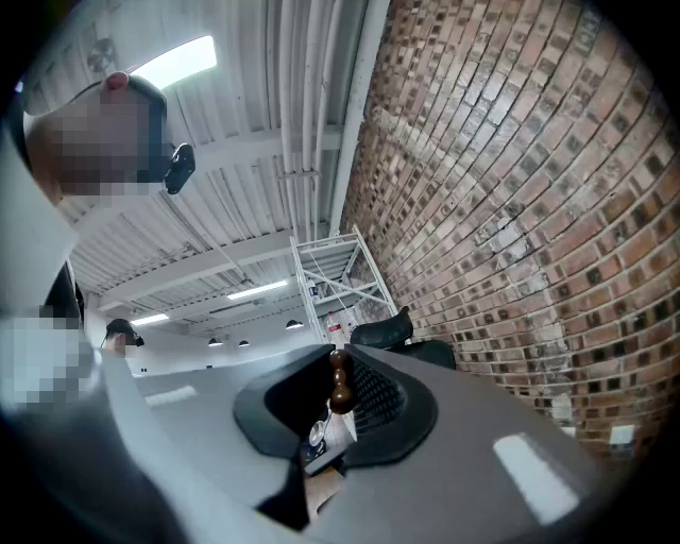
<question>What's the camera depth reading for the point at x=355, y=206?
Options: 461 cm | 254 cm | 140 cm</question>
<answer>140 cm</answer>
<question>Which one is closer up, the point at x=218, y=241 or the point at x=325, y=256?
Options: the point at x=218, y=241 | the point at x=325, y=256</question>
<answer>the point at x=325, y=256</answer>
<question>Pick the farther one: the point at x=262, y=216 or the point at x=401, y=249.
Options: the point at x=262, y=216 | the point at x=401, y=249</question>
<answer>the point at x=262, y=216</answer>
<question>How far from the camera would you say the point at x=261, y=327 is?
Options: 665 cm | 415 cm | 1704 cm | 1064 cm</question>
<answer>415 cm</answer>
